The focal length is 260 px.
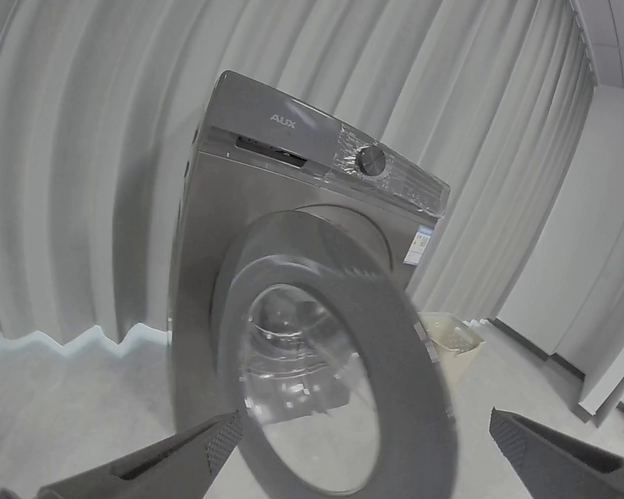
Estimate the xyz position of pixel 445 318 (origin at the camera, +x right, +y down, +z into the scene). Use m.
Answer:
(0.650, 0.336, 1.154)

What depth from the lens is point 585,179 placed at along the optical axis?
5.317 feet

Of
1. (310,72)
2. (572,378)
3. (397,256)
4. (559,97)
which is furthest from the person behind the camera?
(572,378)

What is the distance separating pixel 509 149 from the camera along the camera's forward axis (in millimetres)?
1285

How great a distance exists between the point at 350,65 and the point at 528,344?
108.12 inches

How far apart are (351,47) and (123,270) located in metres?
1.047

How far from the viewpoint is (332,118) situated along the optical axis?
0.446m

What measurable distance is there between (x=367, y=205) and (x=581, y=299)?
2543 mm

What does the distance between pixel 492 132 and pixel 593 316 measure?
6.499 feet

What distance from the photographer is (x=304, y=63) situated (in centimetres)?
77.4

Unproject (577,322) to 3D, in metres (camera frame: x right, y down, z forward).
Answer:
(2.407, 0.614, 1.591)

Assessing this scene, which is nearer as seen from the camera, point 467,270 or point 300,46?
point 300,46

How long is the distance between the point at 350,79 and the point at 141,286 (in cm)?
100.1

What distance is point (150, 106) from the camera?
0.646 meters

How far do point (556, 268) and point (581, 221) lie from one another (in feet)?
1.688

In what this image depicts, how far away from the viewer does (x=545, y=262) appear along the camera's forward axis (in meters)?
1.904

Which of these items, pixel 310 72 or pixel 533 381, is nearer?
pixel 310 72

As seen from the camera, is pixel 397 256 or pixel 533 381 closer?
pixel 397 256

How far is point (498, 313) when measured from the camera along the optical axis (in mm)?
2239

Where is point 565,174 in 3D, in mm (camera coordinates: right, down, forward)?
(2373, -831, 1790)

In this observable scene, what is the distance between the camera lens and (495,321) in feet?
7.436

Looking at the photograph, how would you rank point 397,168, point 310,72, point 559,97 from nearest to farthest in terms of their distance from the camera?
point 397,168, point 310,72, point 559,97

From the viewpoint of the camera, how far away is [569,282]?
1682 mm
